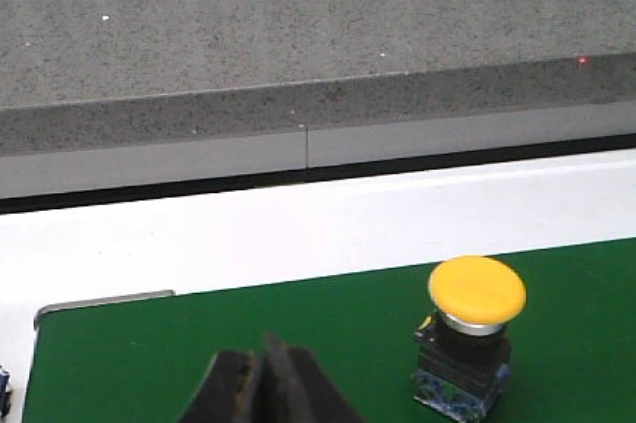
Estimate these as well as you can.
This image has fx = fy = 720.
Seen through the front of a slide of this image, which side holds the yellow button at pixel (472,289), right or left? Right.
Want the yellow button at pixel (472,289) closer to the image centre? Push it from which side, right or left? Right.
